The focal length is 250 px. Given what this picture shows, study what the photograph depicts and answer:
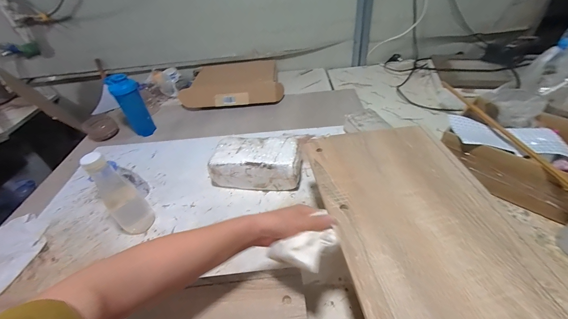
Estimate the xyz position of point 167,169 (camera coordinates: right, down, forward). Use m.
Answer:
(-0.381, 0.032, 0.823)

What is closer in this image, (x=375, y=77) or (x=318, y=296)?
(x=318, y=296)

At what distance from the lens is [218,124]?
1.036m

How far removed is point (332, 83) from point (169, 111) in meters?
0.774

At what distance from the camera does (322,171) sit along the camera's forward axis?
492mm

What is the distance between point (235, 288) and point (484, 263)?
37.1cm

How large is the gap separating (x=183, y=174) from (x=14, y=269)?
44.3cm

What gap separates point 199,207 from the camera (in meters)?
0.692

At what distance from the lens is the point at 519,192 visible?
0.586m

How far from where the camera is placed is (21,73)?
149.5 centimetres

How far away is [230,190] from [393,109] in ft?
2.296

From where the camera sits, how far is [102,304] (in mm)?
270

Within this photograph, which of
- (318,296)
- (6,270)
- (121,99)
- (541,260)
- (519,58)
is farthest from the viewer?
(519,58)

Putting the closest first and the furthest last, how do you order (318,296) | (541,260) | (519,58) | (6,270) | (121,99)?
(541,260)
(318,296)
(6,270)
(121,99)
(519,58)

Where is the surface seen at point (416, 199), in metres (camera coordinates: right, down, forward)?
(0.220, 0.067, 0.417)

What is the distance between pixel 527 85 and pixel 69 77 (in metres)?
2.161

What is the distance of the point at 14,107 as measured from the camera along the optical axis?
1515 mm

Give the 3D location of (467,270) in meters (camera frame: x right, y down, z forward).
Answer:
(0.236, 0.143, 0.324)

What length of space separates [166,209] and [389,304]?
59.8 cm

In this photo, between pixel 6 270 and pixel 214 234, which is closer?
pixel 214 234

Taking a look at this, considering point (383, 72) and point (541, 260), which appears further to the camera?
point (383, 72)

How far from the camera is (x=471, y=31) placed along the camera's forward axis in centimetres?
121.5

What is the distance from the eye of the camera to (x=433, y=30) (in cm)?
122.4
